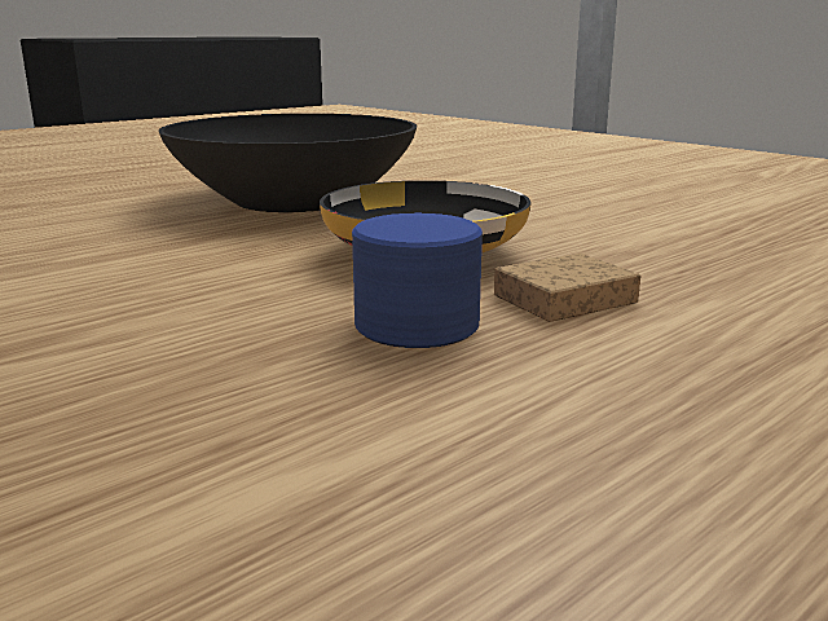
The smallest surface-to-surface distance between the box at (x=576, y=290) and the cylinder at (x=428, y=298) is 1 inch.
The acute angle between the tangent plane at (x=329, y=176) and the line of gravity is 42 degrees.
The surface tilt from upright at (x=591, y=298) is 0 degrees.
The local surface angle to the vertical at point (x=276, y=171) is 38 degrees.
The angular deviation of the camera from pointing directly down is 70 degrees.
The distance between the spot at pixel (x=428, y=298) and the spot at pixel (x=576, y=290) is 3 inches.
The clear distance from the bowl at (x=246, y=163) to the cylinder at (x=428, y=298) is 6 inches.
